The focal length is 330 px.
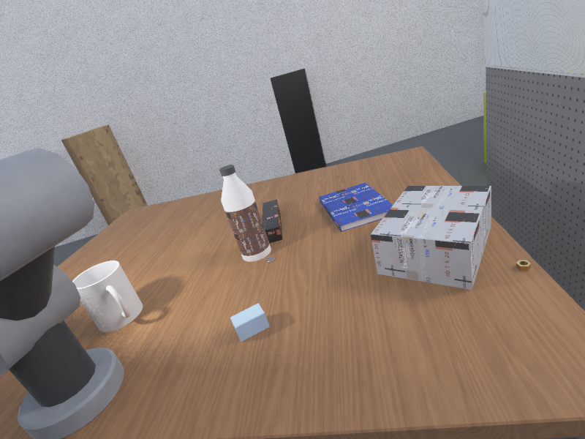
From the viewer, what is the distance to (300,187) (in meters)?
1.066

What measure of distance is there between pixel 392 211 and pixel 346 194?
0.295 meters

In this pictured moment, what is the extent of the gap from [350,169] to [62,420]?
3.054 ft

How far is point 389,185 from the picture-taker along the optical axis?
904 millimetres

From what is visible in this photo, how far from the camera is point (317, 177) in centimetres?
111.1

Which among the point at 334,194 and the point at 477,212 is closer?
the point at 477,212

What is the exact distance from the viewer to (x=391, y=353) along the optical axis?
43.0cm

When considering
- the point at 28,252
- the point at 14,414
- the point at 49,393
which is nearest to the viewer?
the point at 28,252

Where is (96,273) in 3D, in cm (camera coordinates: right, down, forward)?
(-39.1, 10.7, 66.3)

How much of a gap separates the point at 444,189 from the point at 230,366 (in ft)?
1.566

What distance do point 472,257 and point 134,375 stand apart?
536 millimetres

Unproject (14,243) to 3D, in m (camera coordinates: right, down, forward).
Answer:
(-0.246, 0.021, 0.295)

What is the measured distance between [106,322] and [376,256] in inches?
20.05

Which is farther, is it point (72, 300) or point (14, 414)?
point (14, 414)

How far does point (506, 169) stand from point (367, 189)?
1.544 feet

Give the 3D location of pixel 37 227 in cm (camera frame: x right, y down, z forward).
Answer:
(-24.0, 0.8, 31.4)

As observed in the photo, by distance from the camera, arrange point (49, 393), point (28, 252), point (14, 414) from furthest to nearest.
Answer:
point (14, 414) → point (49, 393) → point (28, 252)

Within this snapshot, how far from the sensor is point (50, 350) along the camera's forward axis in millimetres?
432

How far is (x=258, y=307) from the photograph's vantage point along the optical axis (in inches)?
20.97

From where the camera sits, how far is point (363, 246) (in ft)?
2.197

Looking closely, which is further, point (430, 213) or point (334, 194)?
point (334, 194)

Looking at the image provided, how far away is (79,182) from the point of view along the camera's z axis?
0.357m

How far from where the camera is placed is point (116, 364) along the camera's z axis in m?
0.503
